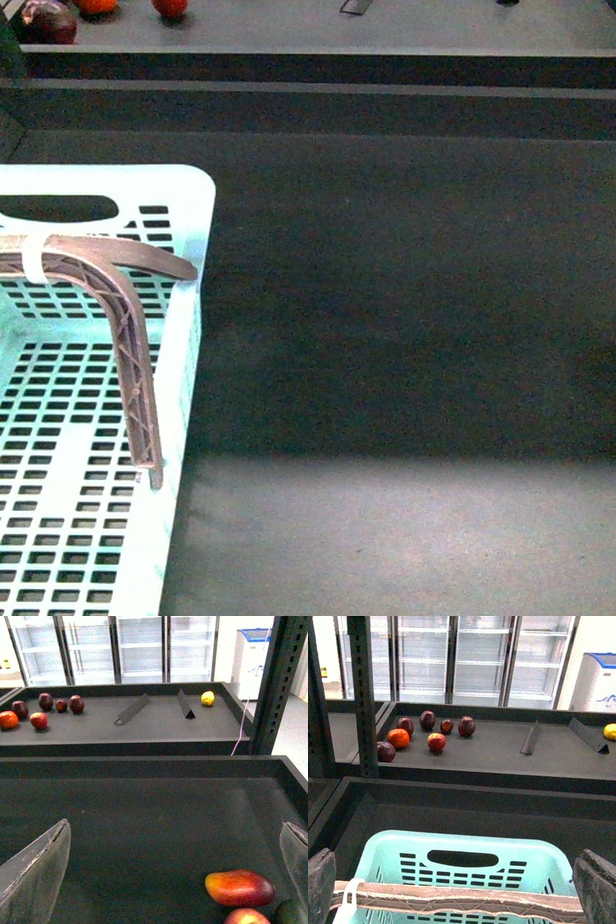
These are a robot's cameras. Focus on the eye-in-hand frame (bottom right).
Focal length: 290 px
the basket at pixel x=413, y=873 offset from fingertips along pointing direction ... 27.3 cm.
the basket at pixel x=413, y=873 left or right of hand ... Left.
